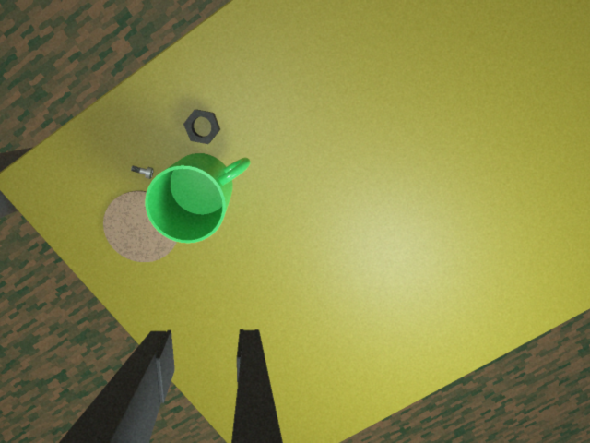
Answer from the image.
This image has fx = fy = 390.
Quick sanity check: the coaster near [134, 229] more than 220 millimeters out from the camera?
Yes
is the bolt near [143, 171] further away than 1000 millimeters from cam
No
Is it point [46, 330] or the mug near [192, 197] that's closer to the camera? Answer in a sentence.
Between point [46, 330] and the mug near [192, 197], the one closer to the camera is the mug near [192, 197].
From where the camera sits, does the nut near [192, 130] lie nearer than point [51, 61]?
Yes
What's the camera's distance to point [518, 424], in millimetres? Tell me briefly.
The z-distance from the camera to point [518, 424] is 1924 millimeters.
From this vantage point, how far off is point [471, 393], in millimetres? Answer in a sentence.
In this image, the depth of point [471, 393] is roughly 1849 millimeters.
